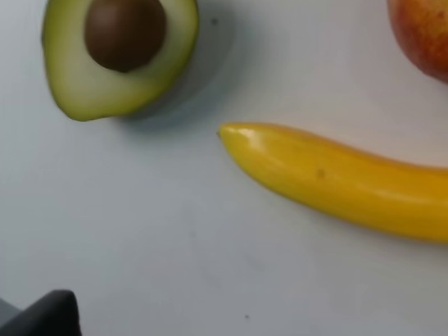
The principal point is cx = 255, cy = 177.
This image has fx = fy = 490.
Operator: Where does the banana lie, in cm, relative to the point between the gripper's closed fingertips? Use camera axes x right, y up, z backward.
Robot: [4.3, 2.8, -10.0]
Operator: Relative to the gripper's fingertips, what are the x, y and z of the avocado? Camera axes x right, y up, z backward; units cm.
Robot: [-6.3, 8.8, -9.3]
